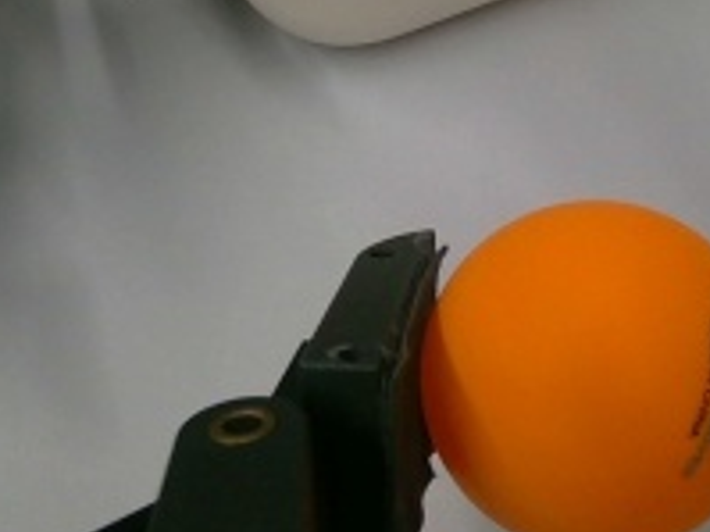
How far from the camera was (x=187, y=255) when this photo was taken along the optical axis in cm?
19.5

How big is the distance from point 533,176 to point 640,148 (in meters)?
0.03

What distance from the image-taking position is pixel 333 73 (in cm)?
21.2

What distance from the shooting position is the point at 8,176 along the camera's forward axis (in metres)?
0.22

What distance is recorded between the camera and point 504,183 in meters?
0.18

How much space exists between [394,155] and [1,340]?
10.0 centimetres

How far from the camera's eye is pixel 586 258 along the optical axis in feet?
0.23

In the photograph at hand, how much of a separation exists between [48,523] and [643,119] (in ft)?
0.52

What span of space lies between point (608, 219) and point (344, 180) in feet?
0.41

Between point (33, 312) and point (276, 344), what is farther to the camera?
point (33, 312)

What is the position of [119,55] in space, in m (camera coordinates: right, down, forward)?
(-0.065, -0.060, 0.233)

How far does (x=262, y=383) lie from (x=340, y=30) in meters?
0.09

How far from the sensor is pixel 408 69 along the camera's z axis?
0.21 metres

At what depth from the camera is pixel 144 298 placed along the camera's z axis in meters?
0.19

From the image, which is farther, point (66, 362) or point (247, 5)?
point (247, 5)

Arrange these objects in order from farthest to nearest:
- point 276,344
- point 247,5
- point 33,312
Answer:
point 247,5
point 33,312
point 276,344

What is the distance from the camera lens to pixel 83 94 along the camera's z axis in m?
0.23

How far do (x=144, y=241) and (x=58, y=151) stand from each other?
4.1 centimetres

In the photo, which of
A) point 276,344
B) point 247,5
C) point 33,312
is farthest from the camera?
point 247,5

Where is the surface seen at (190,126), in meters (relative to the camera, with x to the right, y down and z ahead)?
(-0.042, -0.037, 0.214)

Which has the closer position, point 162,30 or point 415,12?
point 415,12

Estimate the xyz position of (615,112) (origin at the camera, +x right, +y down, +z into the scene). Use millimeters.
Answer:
(65, -38, 184)

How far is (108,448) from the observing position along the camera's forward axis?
177 millimetres
